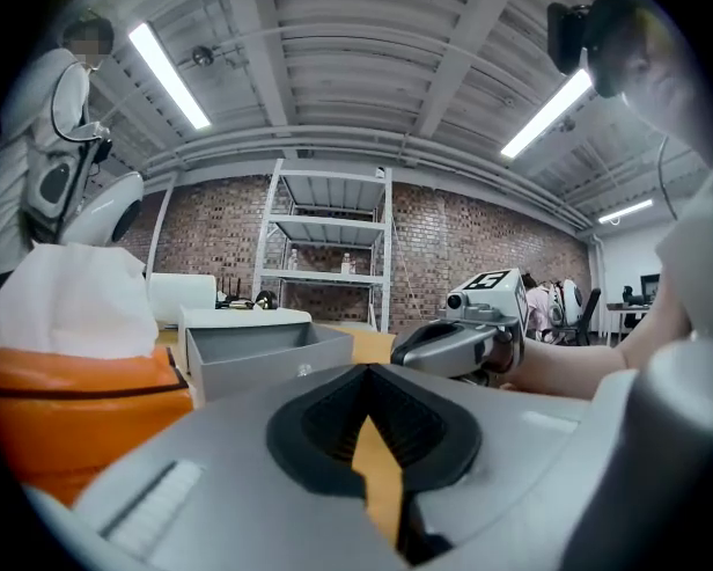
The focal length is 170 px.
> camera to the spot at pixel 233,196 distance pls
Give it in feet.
6.2 ft
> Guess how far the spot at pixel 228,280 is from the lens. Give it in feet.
6.0 ft
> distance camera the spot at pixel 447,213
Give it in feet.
6.9 ft
